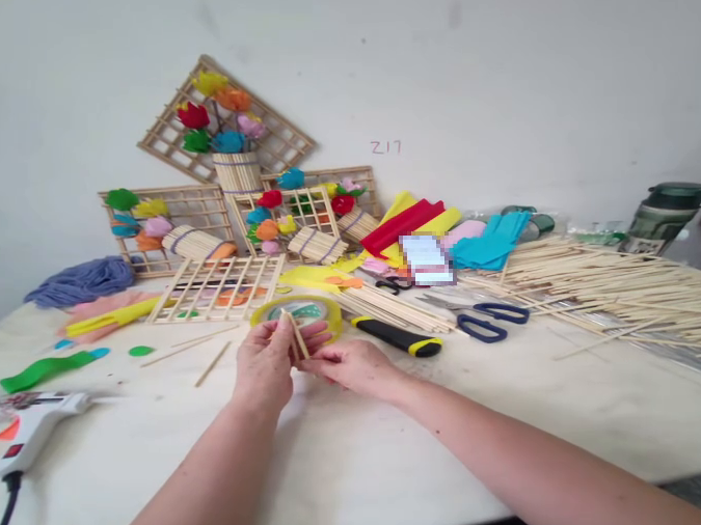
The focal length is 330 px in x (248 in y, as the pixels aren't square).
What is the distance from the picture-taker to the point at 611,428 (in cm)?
26.6

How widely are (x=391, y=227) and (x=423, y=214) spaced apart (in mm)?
98

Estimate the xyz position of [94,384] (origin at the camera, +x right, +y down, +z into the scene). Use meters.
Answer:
(-0.313, 0.198, 0.388)

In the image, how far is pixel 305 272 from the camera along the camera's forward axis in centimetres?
65.3

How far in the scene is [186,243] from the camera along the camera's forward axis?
2.158 feet

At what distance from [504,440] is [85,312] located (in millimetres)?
649

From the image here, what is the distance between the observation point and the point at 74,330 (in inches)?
19.22

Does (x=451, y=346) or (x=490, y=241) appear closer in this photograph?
(x=451, y=346)

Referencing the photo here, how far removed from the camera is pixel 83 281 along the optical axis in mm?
647

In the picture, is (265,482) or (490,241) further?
(490,241)

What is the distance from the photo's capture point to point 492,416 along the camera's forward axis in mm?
238

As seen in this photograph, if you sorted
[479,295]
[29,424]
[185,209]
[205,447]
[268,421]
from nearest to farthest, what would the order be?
1. [205,447]
2. [268,421]
3. [29,424]
4. [479,295]
5. [185,209]

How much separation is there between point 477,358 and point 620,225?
1.934ft

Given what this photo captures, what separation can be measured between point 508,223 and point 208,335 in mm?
651

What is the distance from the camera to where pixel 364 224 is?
0.716m

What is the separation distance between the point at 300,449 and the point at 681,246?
4.678 feet

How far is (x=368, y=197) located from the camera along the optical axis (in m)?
0.751

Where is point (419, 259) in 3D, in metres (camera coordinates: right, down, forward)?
(0.130, -0.008, 0.611)

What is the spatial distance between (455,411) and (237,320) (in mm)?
371

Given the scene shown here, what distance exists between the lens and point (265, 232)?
61.7 cm

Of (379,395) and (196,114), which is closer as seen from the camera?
(379,395)

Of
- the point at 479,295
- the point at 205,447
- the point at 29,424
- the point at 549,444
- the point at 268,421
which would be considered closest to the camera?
the point at 549,444

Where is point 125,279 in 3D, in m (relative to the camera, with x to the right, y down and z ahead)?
(-0.439, 0.047, 0.662)
